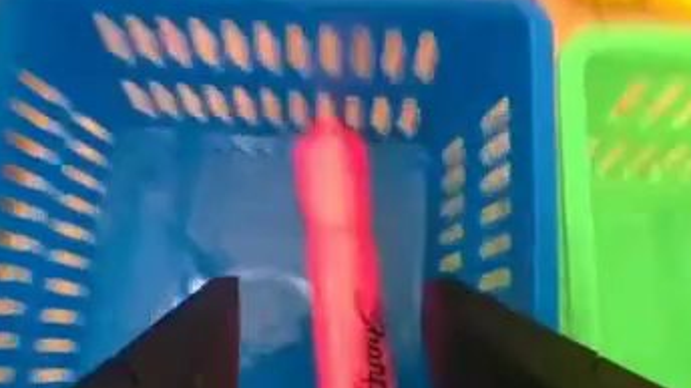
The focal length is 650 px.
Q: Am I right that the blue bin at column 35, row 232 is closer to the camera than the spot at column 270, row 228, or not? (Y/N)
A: Y
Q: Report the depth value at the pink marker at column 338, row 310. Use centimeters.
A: 15
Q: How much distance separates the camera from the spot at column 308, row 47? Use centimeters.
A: 14
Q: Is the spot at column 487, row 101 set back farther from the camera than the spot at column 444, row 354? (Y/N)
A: Y
